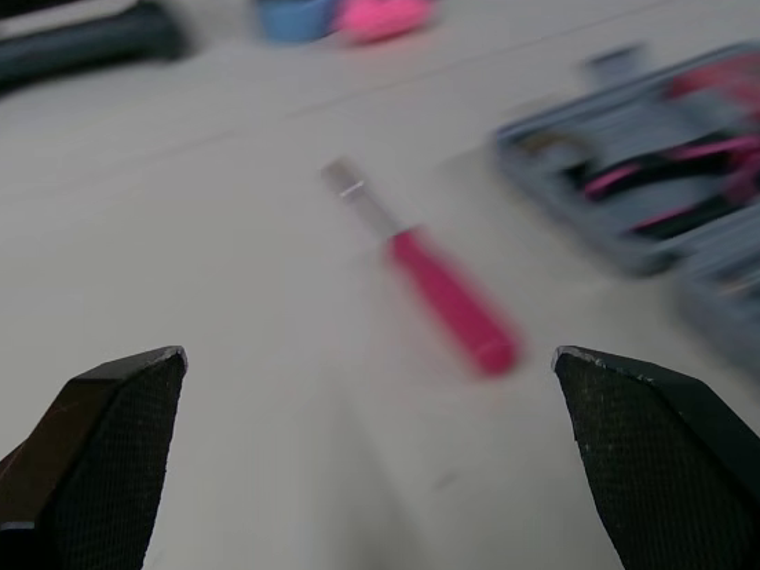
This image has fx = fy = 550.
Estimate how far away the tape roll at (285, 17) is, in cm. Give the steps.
Physical span ~ 6.5 cm
Edges: (259, 17), (333, 17)
Span in the image = 333 - 259 = 74 px
Depth = focal length * physical span / span in the image = 550 * 6.5 / 74 = 48.3 cm
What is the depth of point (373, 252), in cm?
26.8
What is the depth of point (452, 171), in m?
0.307
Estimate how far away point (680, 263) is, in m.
0.231
